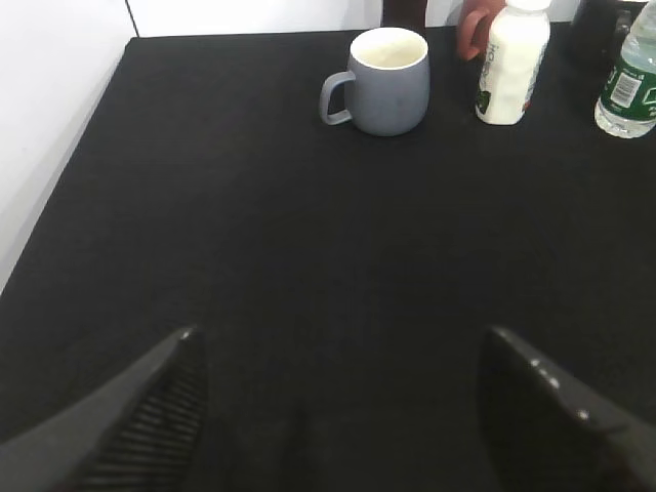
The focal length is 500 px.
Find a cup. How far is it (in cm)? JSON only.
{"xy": [385, 79], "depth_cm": 47.8}
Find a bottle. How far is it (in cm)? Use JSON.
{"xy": [520, 30], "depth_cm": 47.0}
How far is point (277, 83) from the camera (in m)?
0.609
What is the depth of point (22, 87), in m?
0.531
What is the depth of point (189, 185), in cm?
49.5
